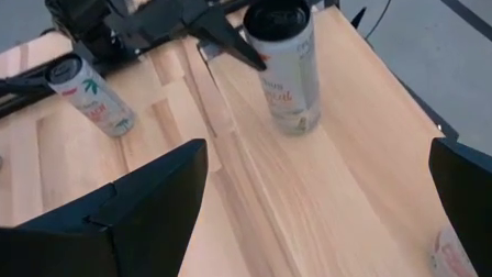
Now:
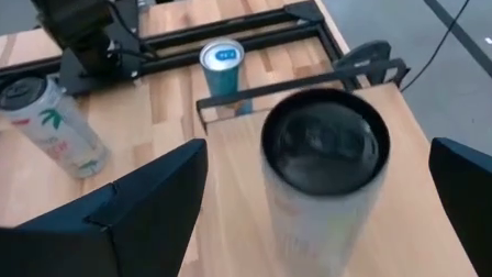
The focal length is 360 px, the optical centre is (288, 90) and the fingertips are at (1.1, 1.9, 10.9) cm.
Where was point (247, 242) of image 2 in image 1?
[254, 126]
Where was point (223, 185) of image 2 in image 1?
[230, 97]
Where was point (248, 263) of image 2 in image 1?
[257, 137]
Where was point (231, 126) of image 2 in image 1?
[226, 60]
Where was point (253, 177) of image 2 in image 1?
[249, 88]
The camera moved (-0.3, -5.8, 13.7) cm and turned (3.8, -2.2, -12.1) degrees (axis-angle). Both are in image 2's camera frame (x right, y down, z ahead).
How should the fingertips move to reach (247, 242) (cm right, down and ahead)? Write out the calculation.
In image 1: (254, 126)
Lens distortion: small
Corrected for the turn = (254, 126) rotated by (-3.8, 2.2, 12.1) degrees = (258, 143)
Shift in y = 143 − 242 = -99 px
Pixels from centre = 143 − 90 = 53 px
Depth = (focal length × move down − pixels from centre × move ahead) / shift = (360 × (-5.8) − 53 × 13.7) / (-99) = (-2088 − 726.1) / (-99) = -2814.1 / (-99) = 28.4 cm
Right of the camera = (x − centre x) × depth / focal length = (247 − 288) × 28.4 / 360 = -3.2 cm
Down from the camera = (y − centre y) × depth / focal length = (242 − 90) × 28.4 / 360 = 12.0 cm
Offset = (right, down, depth) − fingertips = (-3.2, 12.0, 28.4) − (1.1, 1.9, 10.9) = (-4.3, 10.1, 17.5) cm
Would the fingertips close on that exact spot? no
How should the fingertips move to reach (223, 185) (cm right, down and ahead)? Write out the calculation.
In image 1: (230, 97)
Lens distortion: small
Corrected for the turn = (230, 97) rotated by (-3.8, 2.2, 12.1) degrees = (241, 110)
Shift in y = 110 − 185 = -75 px
Pixels from centre = 110 − 90 = 20 px
Depth = (focal length × move down − pixels from centre × move ahead) / shift = (360 × (-5.8) − 20 × 13.7) / (-75) = (-2088 − 274) / (-75) = -2362 / (-75) = 31.5 cm
Right of the camera = (x − centre x) × depth / focal length = (223 − 288) × 31.5 / 360 = -5.7 cm
Down from the camera = (y − centre y) × depth / focal length = (185 − 90) × 31.5 / 360 = 8.3 cm
Offset = (right, down, depth) − fingertips = (-5.7, 8.3, 31.5) − (1.1, 1.9, 10.9) = (-6.8, 6.4, 20.6) cm
Would the fingertips close on that exact spot? no
